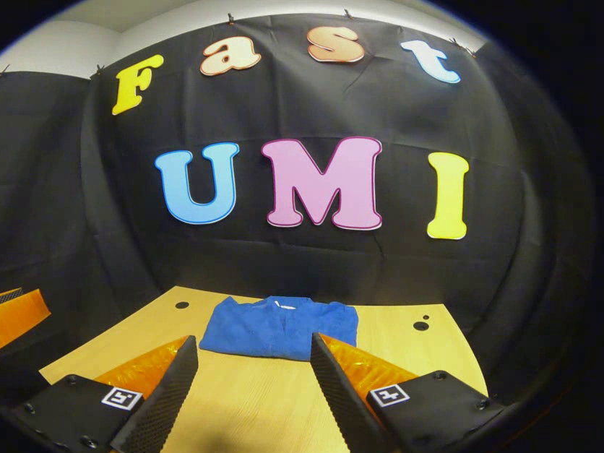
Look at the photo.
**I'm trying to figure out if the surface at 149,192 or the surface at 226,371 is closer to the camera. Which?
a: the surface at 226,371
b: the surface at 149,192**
a

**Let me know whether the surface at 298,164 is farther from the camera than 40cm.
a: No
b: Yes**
b

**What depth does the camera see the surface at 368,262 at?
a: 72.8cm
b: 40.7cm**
a

